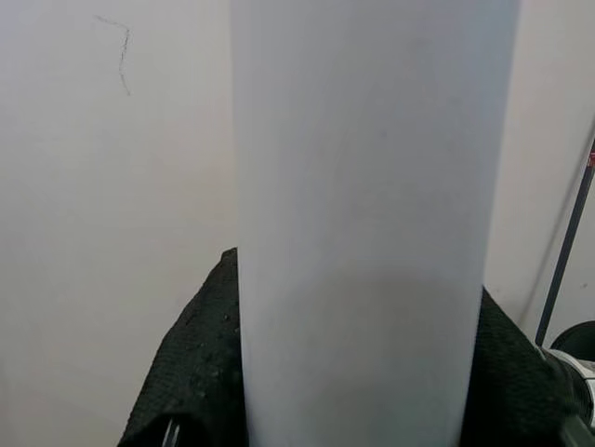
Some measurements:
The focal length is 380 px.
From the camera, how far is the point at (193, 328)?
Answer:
6.3 centimeters
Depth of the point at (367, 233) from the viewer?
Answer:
5.4 centimeters
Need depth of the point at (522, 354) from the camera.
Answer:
6.1 centimeters
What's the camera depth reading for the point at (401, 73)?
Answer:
5.1 centimeters
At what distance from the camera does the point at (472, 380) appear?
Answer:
6.1 centimeters
